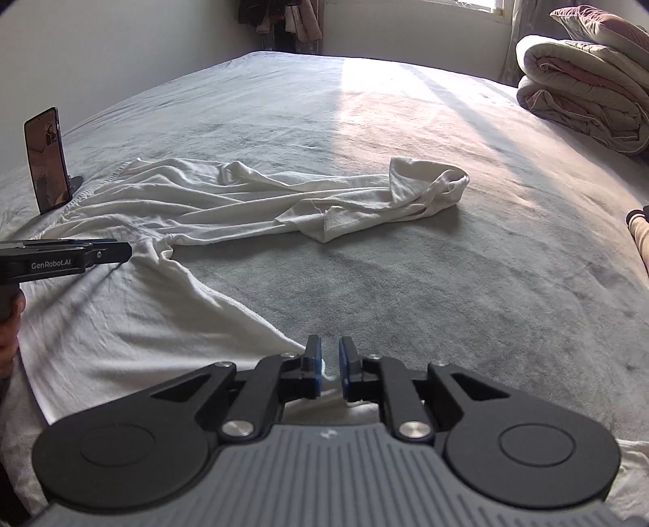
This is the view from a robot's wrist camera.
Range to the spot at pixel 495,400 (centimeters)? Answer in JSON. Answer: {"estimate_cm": 6}
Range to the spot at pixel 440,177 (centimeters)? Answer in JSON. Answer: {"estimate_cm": 27}
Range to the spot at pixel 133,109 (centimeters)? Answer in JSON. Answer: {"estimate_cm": 73}
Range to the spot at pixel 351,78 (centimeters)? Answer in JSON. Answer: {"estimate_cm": 79}
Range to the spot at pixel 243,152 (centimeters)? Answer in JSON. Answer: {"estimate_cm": 39}
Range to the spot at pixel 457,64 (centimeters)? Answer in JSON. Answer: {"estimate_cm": 176}
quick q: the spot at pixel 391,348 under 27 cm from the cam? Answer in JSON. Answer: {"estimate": true}
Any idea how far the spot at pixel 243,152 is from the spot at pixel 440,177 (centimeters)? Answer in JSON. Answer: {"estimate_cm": 26}
